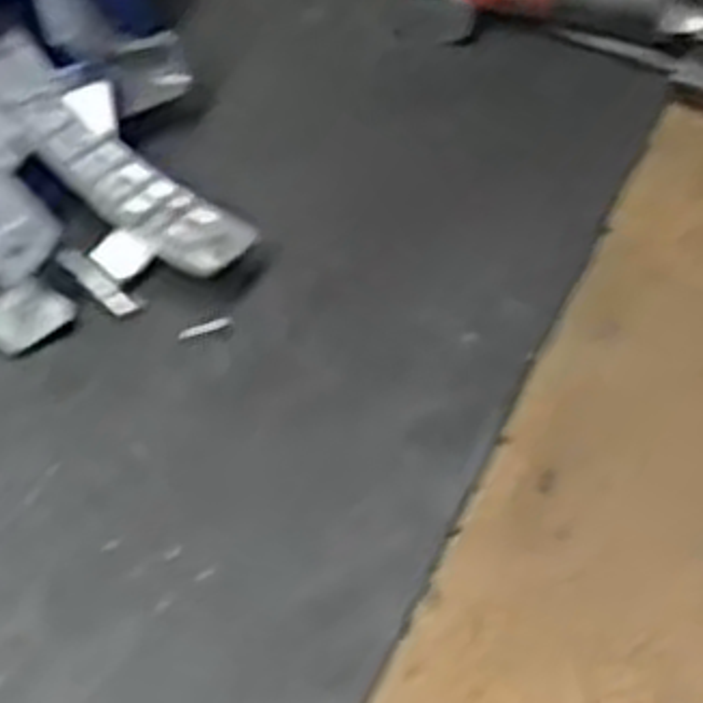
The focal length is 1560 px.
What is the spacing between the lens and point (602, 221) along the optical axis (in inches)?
27.54

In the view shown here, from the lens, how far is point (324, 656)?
1.877 ft

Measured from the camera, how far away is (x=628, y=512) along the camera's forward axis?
1.981 feet

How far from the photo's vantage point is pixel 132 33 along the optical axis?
694 millimetres

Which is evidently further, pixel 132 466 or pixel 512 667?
pixel 132 466

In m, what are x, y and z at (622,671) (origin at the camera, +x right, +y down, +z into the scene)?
(0.097, 0.115, 0.565)

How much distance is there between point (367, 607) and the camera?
1.911 feet

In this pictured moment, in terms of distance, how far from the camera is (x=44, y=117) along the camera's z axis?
0.67 m

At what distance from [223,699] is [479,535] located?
0.367 ft

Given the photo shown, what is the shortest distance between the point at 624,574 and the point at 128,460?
19.9cm

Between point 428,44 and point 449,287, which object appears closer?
point 449,287

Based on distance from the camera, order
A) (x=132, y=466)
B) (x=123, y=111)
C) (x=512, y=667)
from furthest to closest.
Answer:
(x=123, y=111) → (x=132, y=466) → (x=512, y=667)

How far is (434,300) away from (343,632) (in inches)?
6.13

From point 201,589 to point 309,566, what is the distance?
4.1 centimetres

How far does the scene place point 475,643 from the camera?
22.60 inches

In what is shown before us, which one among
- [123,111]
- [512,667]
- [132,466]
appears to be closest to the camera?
[512,667]

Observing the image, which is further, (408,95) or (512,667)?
(408,95)

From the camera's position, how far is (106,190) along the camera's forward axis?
663 mm

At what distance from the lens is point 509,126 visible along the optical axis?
0.73 metres

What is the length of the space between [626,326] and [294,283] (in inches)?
5.62

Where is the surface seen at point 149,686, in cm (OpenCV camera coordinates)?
(-7.2, 12.0, 57.5)

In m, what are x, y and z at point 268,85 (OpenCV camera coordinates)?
(-0.039, -0.125, 0.728)

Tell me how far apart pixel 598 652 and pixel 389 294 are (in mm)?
179
